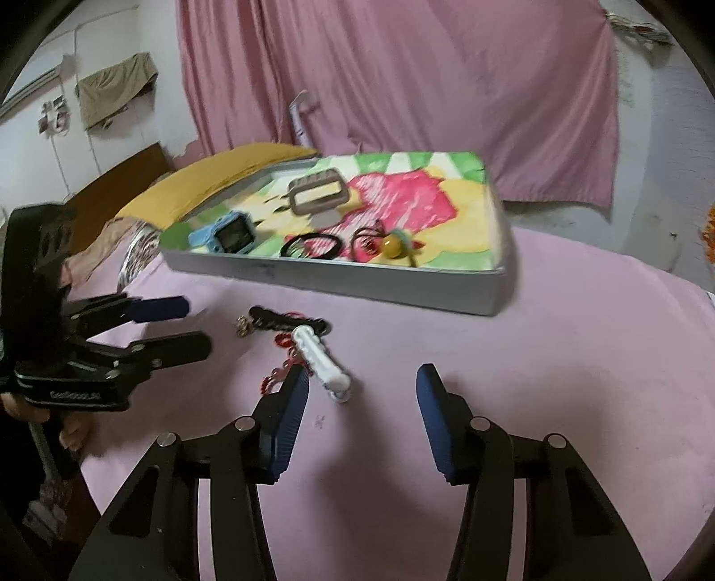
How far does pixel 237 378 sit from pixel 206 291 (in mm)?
113

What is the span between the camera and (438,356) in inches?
6.06

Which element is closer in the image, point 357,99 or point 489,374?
point 489,374

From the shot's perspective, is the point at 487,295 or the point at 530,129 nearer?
the point at 487,295

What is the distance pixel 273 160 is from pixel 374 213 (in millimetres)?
635

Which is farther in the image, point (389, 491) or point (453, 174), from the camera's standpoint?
point (453, 174)

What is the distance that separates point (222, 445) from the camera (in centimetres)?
6.3

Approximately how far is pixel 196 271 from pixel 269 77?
147.9 centimetres

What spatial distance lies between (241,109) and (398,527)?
1.906 metres

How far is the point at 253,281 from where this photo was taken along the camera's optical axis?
226 mm

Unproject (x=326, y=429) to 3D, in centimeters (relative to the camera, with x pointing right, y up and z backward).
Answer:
(-1.7, -6.7, -13.1)

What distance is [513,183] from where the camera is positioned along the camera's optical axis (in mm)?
1028

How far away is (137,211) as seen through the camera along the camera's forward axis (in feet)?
1.748

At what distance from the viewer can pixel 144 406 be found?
0.474ft

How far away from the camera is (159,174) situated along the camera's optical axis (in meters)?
1.846

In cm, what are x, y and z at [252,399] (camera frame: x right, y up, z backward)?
(-6.3, -5.8, -14.7)

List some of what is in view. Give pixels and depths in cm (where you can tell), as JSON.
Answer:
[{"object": "yellow-bead ornament", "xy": [391, 246], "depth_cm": 21.1}, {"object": "gold charm", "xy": [243, 326], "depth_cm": 18.5}, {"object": "white hair clip", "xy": [320, 358], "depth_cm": 15.4}, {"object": "blue watch", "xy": [228, 237], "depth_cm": 23.7}, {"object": "red beaded cord", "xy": [283, 339]}, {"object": "grey tray", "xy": [340, 282], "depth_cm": 18.5}]

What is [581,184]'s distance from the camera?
0.839 m
